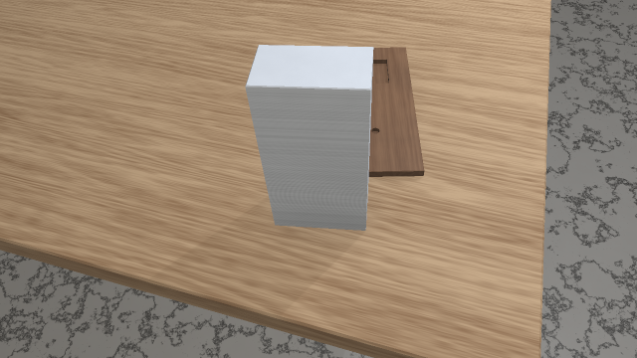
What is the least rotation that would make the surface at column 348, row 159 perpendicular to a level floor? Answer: about 0°
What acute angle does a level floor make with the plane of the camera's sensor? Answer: about 40°
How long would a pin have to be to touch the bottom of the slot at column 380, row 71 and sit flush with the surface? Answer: about 0.006m
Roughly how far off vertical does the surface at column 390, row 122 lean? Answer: about 90°
